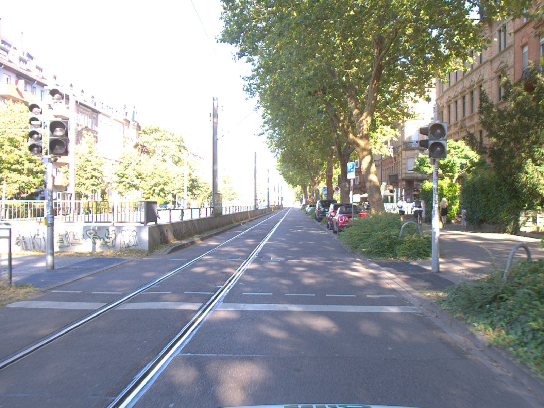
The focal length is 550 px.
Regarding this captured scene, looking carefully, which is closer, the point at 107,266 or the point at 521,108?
the point at 107,266

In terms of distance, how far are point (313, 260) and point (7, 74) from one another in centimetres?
5711

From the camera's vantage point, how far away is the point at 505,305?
20.0 feet

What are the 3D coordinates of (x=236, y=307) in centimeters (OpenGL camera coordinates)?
(-47, -130, -731)

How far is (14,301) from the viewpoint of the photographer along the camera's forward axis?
766 cm

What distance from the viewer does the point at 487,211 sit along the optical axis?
83.5 ft

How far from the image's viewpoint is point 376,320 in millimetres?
6494

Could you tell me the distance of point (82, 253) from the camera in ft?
48.7

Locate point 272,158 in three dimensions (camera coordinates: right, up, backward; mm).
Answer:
(133, 5935, -75555)

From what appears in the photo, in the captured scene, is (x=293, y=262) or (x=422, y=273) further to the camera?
(x=293, y=262)

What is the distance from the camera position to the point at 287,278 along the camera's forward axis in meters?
10.4

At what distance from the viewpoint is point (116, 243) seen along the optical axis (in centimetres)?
1630

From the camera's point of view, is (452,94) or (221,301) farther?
(452,94)

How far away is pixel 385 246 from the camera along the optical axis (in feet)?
49.8

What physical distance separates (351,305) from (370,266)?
5.59m

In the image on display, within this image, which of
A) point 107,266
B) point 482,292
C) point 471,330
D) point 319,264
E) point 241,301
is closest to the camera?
point 471,330

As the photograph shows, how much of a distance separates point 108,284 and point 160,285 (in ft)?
3.22

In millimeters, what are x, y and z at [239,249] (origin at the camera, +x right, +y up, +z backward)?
(-1042, -1368, -17571)

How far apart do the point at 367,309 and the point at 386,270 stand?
475cm

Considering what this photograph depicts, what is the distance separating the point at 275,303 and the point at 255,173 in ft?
182

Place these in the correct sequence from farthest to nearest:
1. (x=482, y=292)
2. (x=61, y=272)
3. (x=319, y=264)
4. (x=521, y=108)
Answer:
(x=521, y=108), (x=319, y=264), (x=61, y=272), (x=482, y=292)

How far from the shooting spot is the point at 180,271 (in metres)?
11.2

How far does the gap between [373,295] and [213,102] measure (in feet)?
77.8
